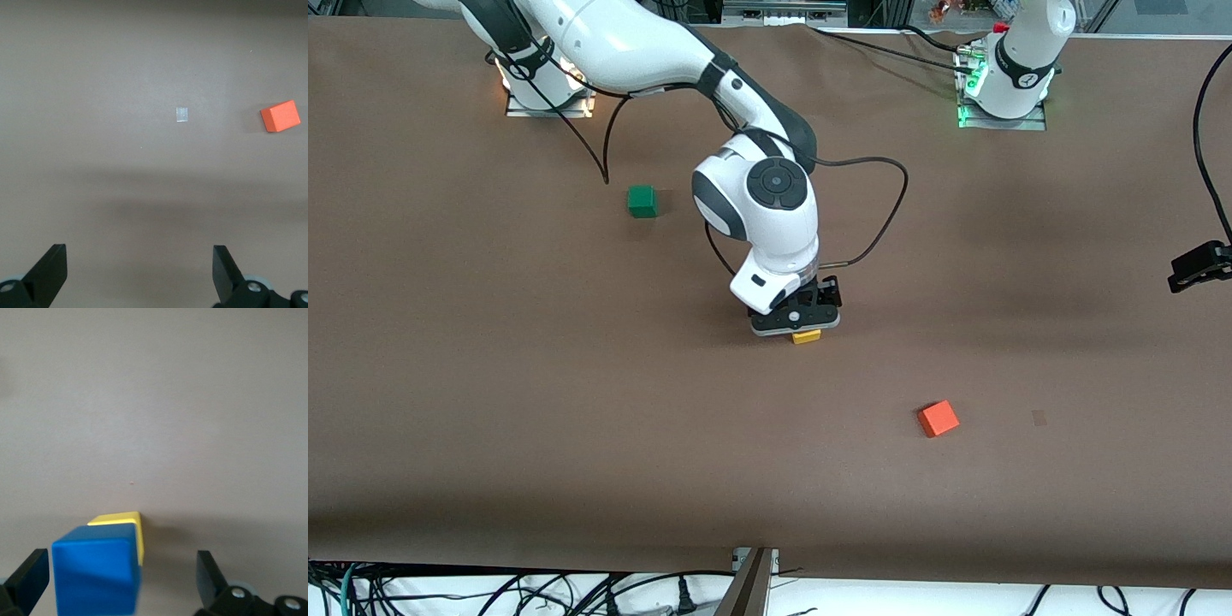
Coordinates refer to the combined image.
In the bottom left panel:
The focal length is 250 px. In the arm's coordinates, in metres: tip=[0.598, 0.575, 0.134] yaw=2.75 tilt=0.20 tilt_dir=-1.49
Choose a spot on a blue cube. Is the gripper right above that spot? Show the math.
Blue cube: pixel (96, 579)
Where the gripper would land: (125, 556)
Gap right in the picture ≈ -0.016 m
Gap up in the picture ≈ -0.010 m
Picture right, in the arm's axes = (cos(yaw), sin(yaw)) = (cos(2.75), sin(2.75)) = (-0.924, 0.382)
Picture up, in the arm's axes = (-sin(yaw), cos(yaw)) = (-0.382, -0.924)
Move = gap right × picture right + gap up × picture up = -0.016 × (-0.924, 0.382) + (-0.010) × (-0.382, -0.924) = (0.019, 0.003) m
Goal = tip + move = (0.598, 0.575) + (0.019, 0.003) = (0.617, 0.578) m
Length of the move = √(0.019² + 0.003²) = 0.019 m
Lined up (within 0.02 m)? 0.019 < 0.02, so yes
